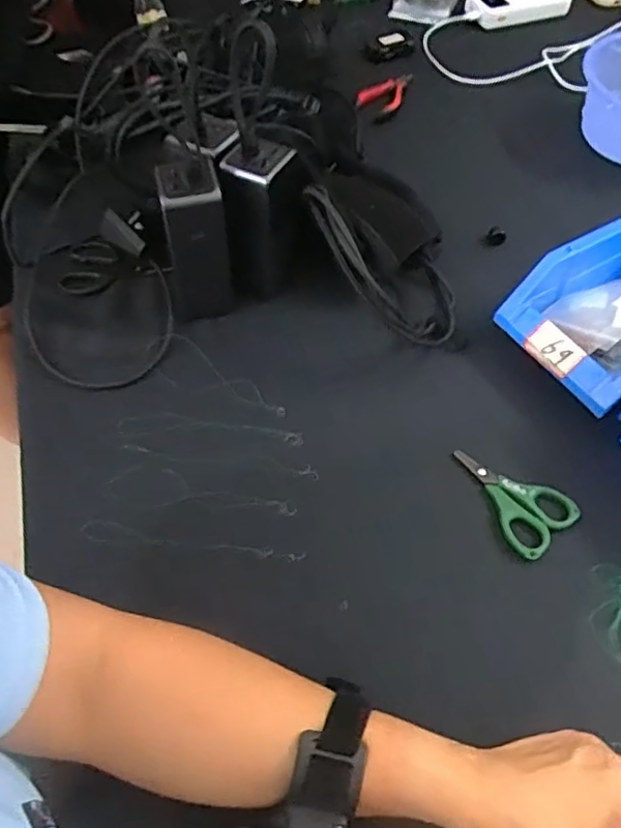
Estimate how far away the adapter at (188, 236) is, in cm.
54.4
